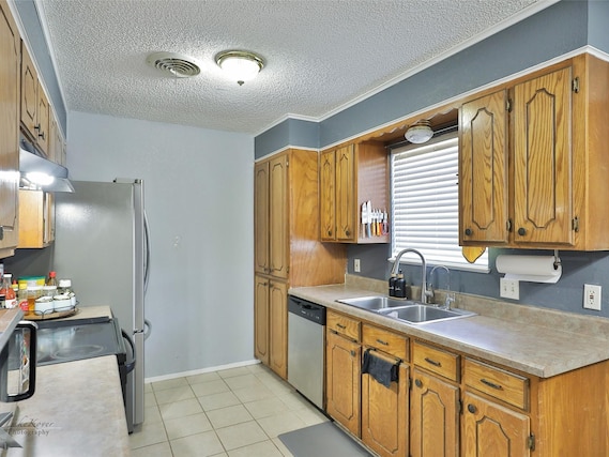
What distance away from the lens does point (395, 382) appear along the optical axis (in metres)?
2.27

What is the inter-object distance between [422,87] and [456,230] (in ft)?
3.22

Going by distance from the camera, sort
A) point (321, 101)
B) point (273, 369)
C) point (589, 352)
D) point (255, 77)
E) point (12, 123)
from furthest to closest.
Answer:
1. point (273, 369)
2. point (321, 101)
3. point (255, 77)
4. point (589, 352)
5. point (12, 123)

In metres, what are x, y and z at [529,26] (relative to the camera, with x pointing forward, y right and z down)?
(1.94, 1.12, -1.00)

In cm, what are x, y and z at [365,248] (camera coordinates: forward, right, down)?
(354, 55, 18)

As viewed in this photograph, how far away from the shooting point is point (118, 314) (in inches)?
112

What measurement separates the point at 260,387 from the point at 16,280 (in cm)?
211

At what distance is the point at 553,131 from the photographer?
5.91ft

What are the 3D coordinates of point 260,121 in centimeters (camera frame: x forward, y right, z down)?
(389, -43, -104)

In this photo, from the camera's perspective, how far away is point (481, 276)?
243 centimetres

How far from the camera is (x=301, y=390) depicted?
10.9 feet

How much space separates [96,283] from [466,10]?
2808 millimetres

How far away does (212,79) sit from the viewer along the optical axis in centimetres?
284

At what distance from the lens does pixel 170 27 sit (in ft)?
7.00

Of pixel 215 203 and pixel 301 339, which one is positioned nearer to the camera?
pixel 301 339

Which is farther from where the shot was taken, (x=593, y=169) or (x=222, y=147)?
(x=222, y=147)

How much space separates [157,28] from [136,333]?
6.76 feet

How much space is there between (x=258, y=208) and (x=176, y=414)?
2.08 meters

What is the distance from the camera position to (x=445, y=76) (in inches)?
94.7

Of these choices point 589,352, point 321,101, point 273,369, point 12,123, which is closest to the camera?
point 12,123

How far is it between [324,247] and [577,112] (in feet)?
7.80

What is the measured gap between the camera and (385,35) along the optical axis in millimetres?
2204

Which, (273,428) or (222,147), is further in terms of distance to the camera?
(222,147)
